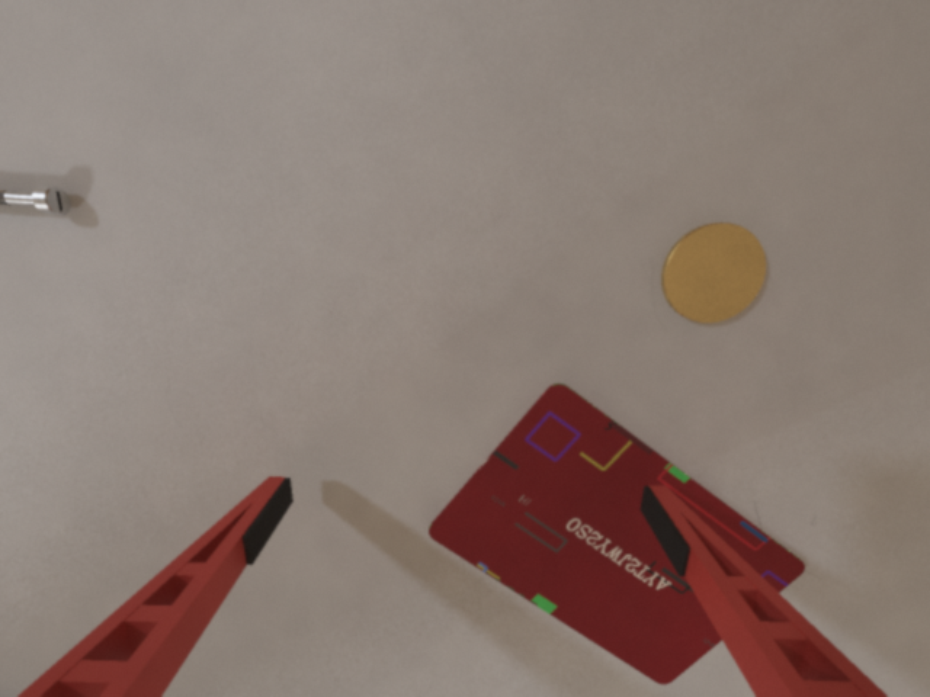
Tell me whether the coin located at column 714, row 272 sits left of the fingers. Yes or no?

No.

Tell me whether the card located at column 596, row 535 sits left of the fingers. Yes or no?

No.

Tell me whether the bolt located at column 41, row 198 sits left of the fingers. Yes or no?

Yes.

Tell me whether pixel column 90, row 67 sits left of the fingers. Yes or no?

Yes.

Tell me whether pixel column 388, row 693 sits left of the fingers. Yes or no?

Yes.

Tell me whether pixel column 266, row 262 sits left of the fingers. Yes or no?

Yes.

